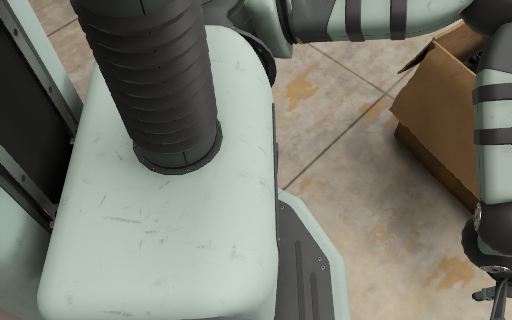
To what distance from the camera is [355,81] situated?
4.283ft

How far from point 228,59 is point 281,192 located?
0.48 metres

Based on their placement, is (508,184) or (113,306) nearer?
(113,306)

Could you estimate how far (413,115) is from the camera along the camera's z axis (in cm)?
98.0

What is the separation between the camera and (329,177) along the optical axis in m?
1.14

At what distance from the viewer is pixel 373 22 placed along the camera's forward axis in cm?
44.6

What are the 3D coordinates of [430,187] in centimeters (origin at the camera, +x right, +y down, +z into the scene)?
(42.7, 6.7, 112.0)

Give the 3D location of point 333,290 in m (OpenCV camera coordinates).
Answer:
(0.127, 0.213, 0.748)

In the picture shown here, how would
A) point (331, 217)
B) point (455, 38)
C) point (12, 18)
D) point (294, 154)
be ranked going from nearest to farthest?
point (12, 18) < point (455, 38) < point (331, 217) < point (294, 154)

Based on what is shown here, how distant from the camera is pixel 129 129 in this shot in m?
0.31

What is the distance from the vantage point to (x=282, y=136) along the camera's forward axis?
1.21 meters

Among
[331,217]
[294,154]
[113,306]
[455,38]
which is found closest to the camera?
[113,306]

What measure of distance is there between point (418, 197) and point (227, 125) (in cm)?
86.1

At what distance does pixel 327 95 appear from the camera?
4.201ft

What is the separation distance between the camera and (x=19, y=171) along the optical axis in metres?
0.32

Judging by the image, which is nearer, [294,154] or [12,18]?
[12,18]

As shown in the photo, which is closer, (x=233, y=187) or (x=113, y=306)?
(x=113, y=306)

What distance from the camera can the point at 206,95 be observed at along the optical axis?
0.955 ft

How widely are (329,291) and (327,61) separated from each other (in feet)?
2.60

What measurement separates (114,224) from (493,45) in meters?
0.37

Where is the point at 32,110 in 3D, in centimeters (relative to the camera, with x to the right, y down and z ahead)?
(-16.9, -3.8, 34.7)

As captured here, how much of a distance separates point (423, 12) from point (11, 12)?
0.35m

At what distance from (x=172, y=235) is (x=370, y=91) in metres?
1.07
